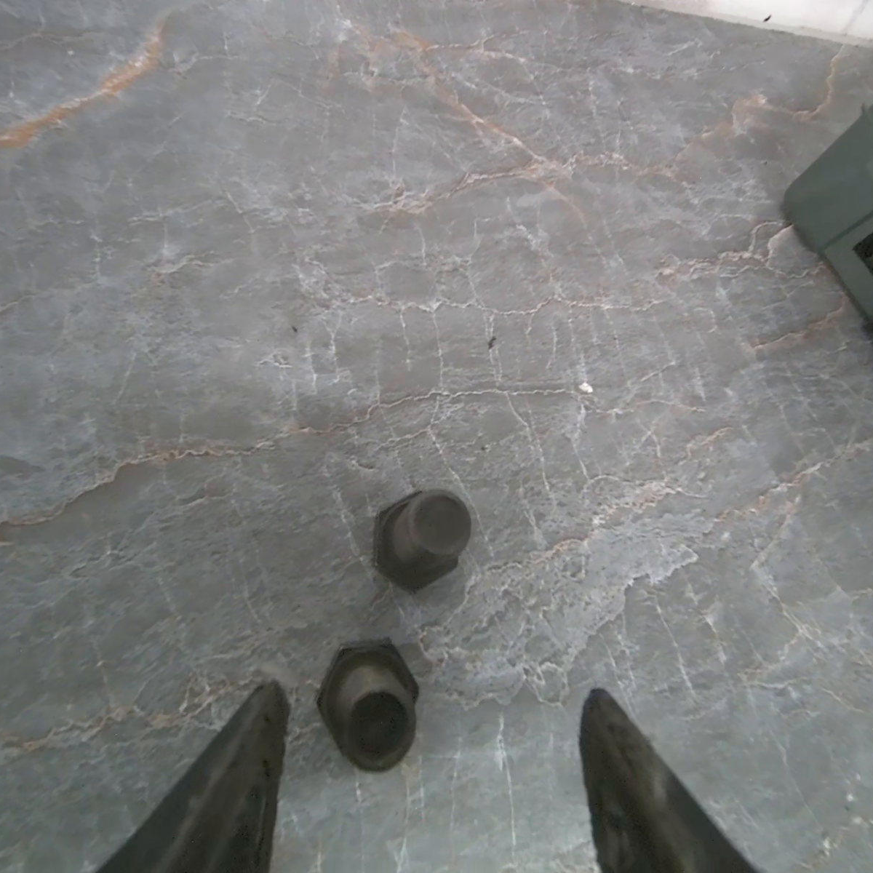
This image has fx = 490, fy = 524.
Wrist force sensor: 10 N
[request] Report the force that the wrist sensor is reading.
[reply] The wrist sensor reads 10 N.
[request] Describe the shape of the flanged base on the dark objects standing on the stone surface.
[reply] The base is hexagonal, with six flat sides.
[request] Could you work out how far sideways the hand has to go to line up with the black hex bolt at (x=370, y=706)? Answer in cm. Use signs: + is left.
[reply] 1.2
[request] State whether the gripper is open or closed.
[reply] It is open.
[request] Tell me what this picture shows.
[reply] Two dark bolt-like pieces stand on a grey, veined stone surface between the tips of a gripper, with part of a grey-green object at the right edge.
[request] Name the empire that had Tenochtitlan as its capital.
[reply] The Aztec Empire
